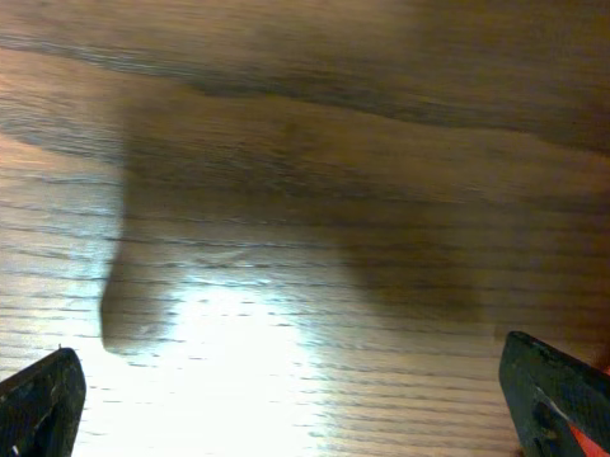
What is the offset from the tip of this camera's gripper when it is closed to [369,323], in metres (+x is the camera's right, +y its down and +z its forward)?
(0.022, -0.011, 0.011)

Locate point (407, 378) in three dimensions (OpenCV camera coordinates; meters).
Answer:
(0.027, 0.040, 0.110)

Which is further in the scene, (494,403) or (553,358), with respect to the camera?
(494,403)

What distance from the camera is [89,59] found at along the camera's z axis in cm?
8.6

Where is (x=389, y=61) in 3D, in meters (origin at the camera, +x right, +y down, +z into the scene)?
(0.018, -0.036, 0.089)

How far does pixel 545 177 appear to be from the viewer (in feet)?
0.320

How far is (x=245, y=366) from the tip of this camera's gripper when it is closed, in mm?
16

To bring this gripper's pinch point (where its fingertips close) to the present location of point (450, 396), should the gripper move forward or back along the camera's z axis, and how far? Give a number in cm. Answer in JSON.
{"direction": "forward", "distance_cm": 1.8}

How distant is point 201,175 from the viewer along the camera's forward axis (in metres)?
0.094

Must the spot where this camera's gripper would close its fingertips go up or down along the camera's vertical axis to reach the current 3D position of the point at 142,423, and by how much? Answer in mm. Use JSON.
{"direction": "down", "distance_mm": 19}

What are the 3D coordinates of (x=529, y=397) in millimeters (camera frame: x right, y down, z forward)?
(46, 35, 88)

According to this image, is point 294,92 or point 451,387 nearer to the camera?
point 294,92

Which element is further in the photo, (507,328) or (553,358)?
(507,328)

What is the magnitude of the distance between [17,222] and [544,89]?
0.408 feet

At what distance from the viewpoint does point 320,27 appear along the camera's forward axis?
0.087m

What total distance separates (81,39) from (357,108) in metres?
0.061

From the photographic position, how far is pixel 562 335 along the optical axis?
0.358 ft

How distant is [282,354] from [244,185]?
45mm

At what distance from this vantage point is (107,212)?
9.5cm

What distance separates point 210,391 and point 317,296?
39 millimetres

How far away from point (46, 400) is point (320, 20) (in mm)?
95

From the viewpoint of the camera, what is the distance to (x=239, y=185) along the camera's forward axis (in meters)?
0.095

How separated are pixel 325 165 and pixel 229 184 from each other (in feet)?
0.074

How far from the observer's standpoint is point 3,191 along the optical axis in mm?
92

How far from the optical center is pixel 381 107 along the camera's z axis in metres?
0.092
